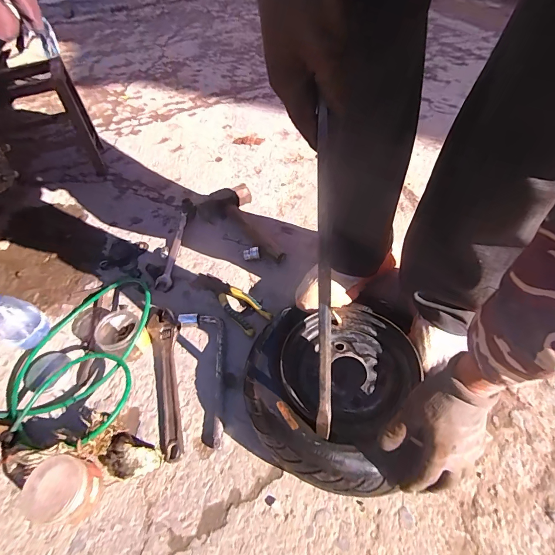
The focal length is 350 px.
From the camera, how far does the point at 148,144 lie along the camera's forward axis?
4.033 feet

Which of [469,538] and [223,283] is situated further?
[223,283]

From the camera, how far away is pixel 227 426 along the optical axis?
1.889 feet

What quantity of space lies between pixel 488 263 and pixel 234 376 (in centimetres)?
43.9

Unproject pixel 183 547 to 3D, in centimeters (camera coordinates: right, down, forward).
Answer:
(-12.8, 36.9, 47.9)

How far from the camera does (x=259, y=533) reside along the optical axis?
0.482m

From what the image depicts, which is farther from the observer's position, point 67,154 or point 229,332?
point 67,154

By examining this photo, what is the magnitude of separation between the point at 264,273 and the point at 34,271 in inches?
22.55

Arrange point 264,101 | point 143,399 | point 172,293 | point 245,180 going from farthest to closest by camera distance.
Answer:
1. point 264,101
2. point 245,180
3. point 172,293
4. point 143,399

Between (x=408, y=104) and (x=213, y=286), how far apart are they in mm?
502

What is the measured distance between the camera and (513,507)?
0.479 metres

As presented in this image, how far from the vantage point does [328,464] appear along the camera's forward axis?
0.451 m

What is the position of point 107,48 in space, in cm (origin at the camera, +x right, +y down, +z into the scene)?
(-93.2, -125.8, 192.1)

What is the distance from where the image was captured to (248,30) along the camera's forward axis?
1919 millimetres

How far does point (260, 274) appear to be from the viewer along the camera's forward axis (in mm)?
795

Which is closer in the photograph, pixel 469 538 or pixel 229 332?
pixel 469 538

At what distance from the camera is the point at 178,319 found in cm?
69.8

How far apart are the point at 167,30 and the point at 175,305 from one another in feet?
6.683

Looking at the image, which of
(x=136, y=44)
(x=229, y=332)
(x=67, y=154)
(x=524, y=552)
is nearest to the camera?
(x=524, y=552)

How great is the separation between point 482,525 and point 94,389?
637 millimetres

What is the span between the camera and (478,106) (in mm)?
442

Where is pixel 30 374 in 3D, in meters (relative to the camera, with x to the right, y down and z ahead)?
(-0.464, 0.182, 0.658)

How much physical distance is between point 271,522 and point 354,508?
11.8 centimetres
